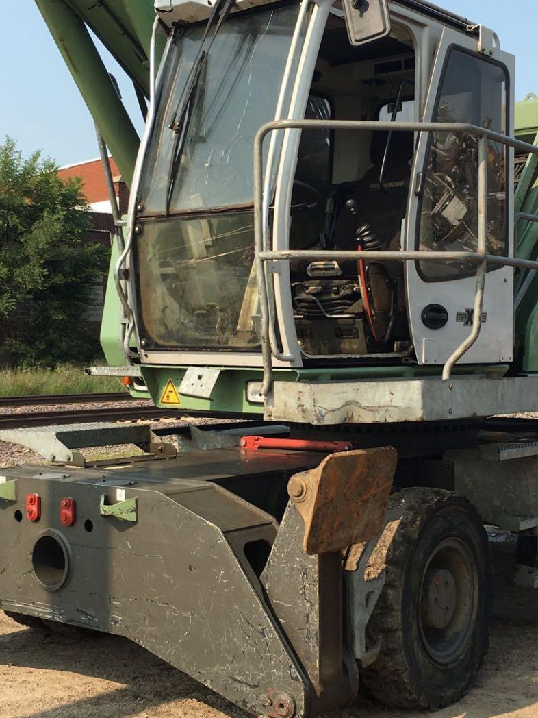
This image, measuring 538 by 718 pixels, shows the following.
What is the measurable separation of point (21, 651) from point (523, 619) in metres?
3.08

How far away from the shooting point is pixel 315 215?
5.82m

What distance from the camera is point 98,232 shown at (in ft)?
104

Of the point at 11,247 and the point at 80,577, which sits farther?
the point at 11,247

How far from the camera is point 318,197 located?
564 centimetres

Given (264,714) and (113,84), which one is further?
(113,84)

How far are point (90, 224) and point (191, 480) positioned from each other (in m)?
26.3

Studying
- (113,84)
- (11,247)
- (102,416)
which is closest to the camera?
(113,84)

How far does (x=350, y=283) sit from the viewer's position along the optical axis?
17.5ft

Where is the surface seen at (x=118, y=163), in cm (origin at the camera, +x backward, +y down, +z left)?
(-718, -132, 101)

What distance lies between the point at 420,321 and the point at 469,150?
1.01m

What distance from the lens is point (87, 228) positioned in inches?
1181

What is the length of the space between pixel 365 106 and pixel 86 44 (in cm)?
215

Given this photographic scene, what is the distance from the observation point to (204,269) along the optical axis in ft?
17.5

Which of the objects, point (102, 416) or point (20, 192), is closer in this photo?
point (102, 416)

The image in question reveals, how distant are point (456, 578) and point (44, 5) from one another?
4661 mm

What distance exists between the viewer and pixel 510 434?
699 cm

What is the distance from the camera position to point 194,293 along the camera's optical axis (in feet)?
17.8

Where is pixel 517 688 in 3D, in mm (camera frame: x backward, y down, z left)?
(-5218, 1652, -1247)

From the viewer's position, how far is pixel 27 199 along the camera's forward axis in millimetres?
29440

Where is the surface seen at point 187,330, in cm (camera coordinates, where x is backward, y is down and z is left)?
(-546, -15, 41)

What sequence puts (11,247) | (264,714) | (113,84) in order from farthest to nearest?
(11,247)
(113,84)
(264,714)

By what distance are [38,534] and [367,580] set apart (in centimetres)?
156
